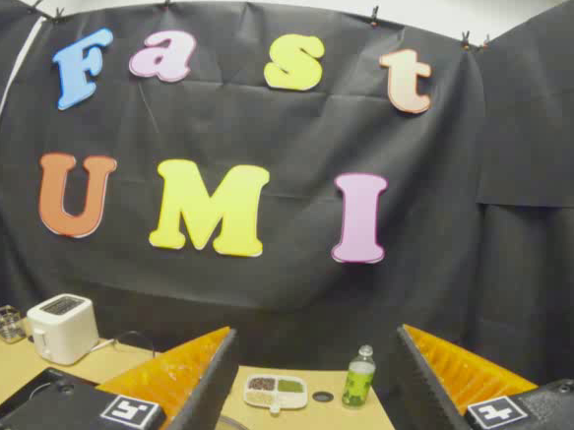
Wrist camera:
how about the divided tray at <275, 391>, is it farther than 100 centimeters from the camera No.
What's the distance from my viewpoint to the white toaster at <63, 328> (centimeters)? It's 61 centimeters away.
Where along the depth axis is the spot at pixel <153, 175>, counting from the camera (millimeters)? Somewhere near 957 millimeters.
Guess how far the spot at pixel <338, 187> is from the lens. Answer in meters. Close to 0.99 meters.
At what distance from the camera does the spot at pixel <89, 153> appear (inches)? Approximately 36 inches.
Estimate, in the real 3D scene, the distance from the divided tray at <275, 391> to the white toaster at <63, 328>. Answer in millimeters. roughly 576 millimeters
